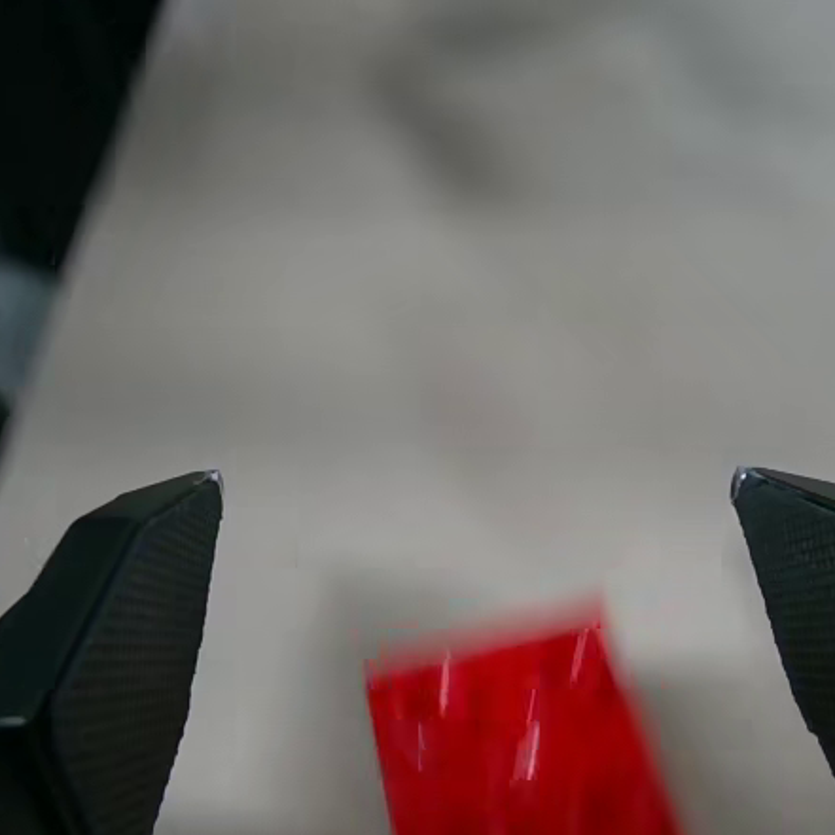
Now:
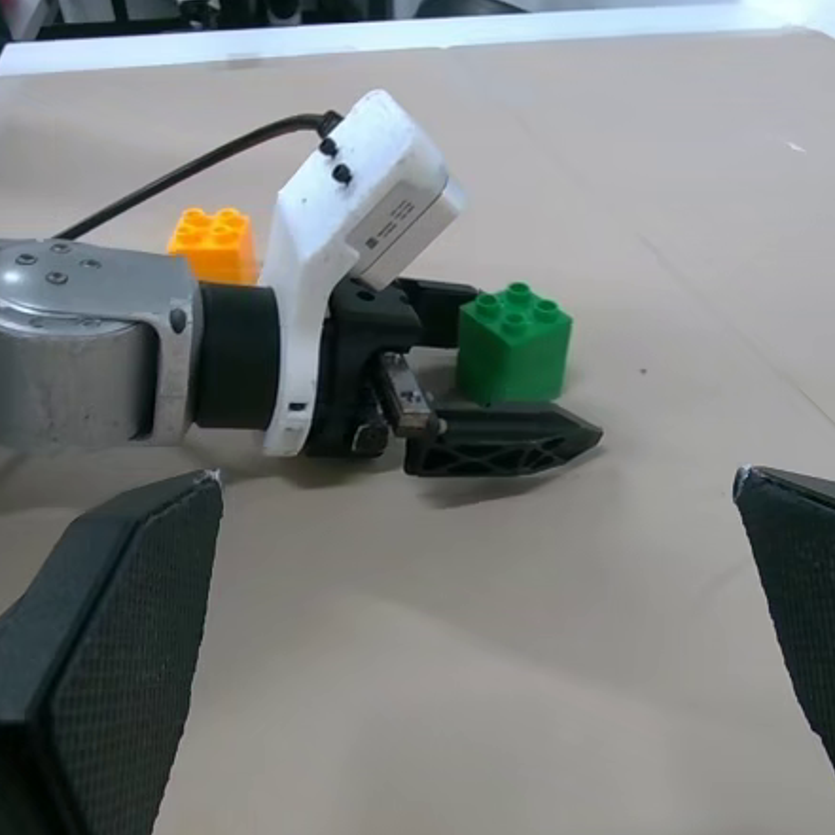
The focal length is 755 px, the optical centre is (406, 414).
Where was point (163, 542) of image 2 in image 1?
on the gripper
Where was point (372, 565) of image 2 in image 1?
[754, 113]
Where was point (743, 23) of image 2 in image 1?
out of view
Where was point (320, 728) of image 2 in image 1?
[710, 236]
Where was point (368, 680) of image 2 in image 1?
[760, 204]
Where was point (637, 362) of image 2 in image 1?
out of view
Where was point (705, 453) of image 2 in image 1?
out of view
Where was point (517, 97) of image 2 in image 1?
out of view
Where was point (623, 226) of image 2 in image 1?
out of view
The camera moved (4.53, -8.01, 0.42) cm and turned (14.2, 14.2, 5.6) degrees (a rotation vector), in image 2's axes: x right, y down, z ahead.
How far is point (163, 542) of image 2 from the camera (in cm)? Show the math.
Same point in image 1: it moves with the camera, so can't triangulate
Estimated depth ≈ 7.9 cm
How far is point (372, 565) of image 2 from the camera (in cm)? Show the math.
Same point in image 1: (754, 113)
Lens distortion: small
Without the rotation = (754, 113) rotated by (-14.2, -14.2, -5.6) degrees = (514, 309)
Shift in y = 309 − 565 = -256 px
Pixels from centre = 309 − 414 = -105 px
Depth = (focal length × move down − pixels from centre × move ahead) / shift = (755 × (-8.01) − (-105) × 0.42) / (-256) = (-6047.55 − (-44.1)) / (-256) = -6003.45 / (-256) = 23.5 cm
